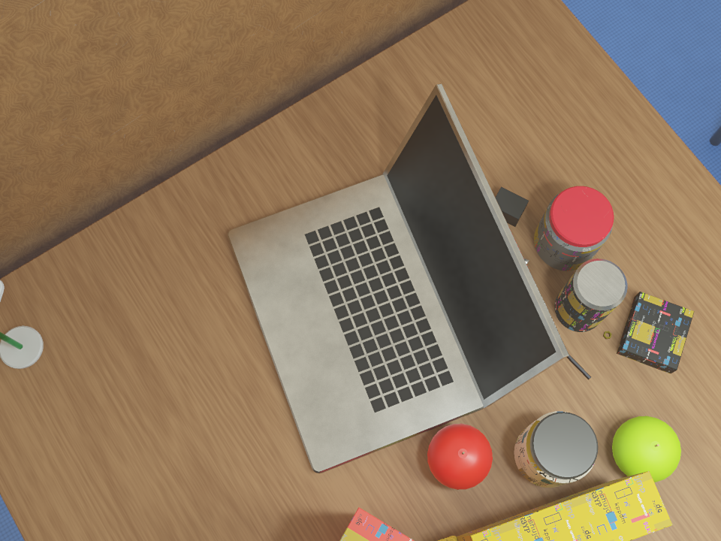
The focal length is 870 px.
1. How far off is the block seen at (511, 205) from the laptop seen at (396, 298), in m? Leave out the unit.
0.203
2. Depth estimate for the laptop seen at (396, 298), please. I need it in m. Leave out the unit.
1.171
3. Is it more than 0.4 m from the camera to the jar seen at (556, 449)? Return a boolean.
True
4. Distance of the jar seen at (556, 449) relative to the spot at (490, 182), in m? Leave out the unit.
0.403
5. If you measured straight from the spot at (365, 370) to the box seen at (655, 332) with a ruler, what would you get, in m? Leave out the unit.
0.382
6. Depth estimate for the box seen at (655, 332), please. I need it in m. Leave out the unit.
1.137
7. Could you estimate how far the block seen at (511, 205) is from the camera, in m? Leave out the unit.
1.190
